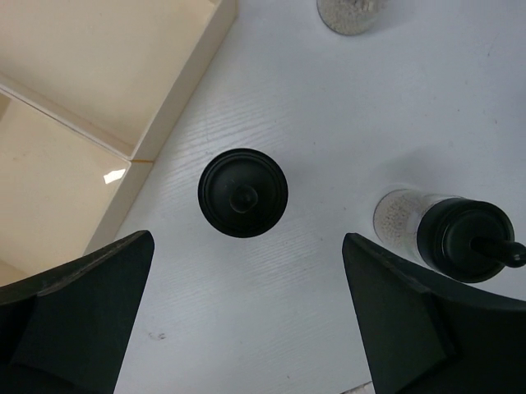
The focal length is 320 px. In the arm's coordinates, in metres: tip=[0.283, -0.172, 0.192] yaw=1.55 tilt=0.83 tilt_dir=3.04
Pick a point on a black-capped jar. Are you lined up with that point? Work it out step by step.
Black-capped jar: pixel (461, 239)
Going straight down, the gripper lands at: (242, 222)
Error right in the picture ≈ 0.152 m
Error up in the picture ≈ -0.012 m
Picture right, in the arm's axes = (cos(yaw), sin(yaw)) = (cos(1.55), sin(1.55)) = (0.021, 1.000)
Picture up, in the arm's axes = (-sin(yaw), cos(yaw)) = (-1.000, 0.021)
Move = error right × picture right + error up × picture up = 0.152 × (0.021, 1.000) + (-0.012) × (-1.000, 0.021) = (0.015, 0.152) m
New position = tip + move = (0.283, -0.172) + (0.015, 0.152) = (0.298, -0.020) m
Distance to move = √(0.015² + 0.152²) = 0.153 m
Lined up (within 0.02 m)? 0.153 ≥ 0.02, so no
